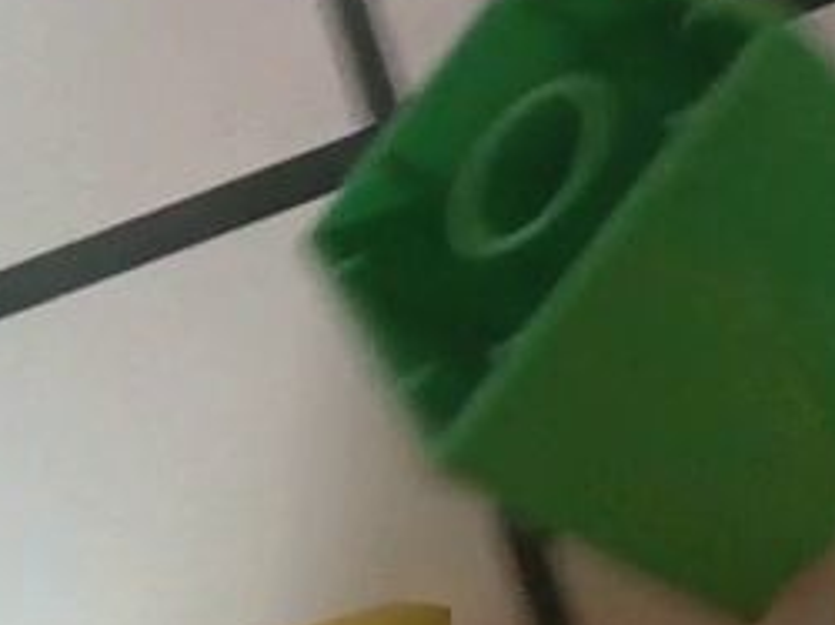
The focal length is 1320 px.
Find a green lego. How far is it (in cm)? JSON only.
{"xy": [659, 282], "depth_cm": 7.7}
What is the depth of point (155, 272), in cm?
10.9
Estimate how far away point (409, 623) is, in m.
0.09
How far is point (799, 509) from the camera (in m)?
0.09
